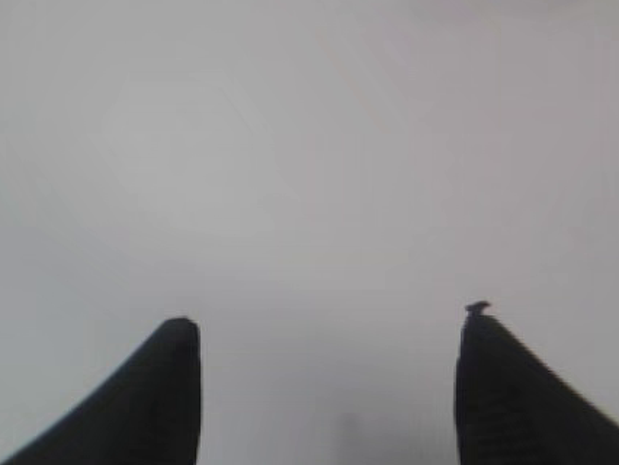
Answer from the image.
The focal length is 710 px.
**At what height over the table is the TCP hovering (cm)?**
20.2 centimeters

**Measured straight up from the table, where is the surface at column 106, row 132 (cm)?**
0.0 centimeters

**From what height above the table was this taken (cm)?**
32.6 centimeters

